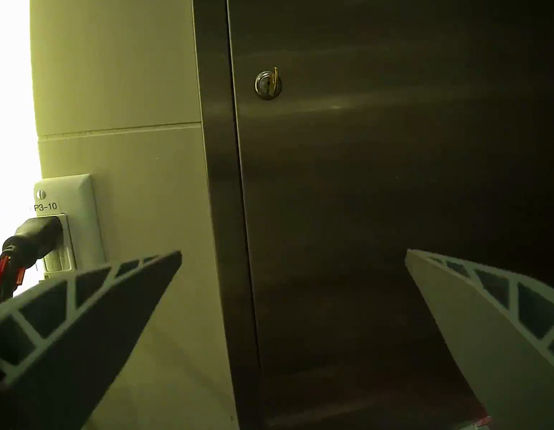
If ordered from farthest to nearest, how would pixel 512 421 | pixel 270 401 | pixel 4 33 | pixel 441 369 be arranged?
pixel 441 369 → pixel 270 401 → pixel 4 33 → pixel 512 421

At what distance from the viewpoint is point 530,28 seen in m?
0.30

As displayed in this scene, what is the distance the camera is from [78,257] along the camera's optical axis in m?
0.26

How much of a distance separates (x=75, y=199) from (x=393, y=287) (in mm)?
285

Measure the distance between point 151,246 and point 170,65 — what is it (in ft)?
0.46

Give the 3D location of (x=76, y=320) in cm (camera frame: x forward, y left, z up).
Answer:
(7.2, 4.2, -2.3)

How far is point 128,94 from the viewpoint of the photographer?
246 mm

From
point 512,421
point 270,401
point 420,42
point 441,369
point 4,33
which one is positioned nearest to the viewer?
point 512,421

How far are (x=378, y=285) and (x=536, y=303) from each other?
0.27 metres

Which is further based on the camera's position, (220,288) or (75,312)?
(220,288)

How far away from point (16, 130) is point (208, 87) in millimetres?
147

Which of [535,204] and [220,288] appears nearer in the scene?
[220,288]

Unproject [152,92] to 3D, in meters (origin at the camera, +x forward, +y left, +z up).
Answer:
(0.249, 0.094, 0.089)

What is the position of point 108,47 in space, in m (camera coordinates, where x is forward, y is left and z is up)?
(0.235, 0.126, 0.120)

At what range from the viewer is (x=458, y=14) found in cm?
28.3

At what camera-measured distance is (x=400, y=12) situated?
0.886ft

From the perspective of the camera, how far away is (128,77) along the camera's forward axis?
0.797 feet

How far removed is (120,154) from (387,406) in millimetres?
376

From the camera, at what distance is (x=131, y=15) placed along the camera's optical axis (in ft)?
0.76

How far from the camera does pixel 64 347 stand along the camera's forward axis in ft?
0.22

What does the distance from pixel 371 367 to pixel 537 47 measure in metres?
0.38

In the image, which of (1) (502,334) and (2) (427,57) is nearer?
(1) (502,334)

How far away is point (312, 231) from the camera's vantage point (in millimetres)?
299
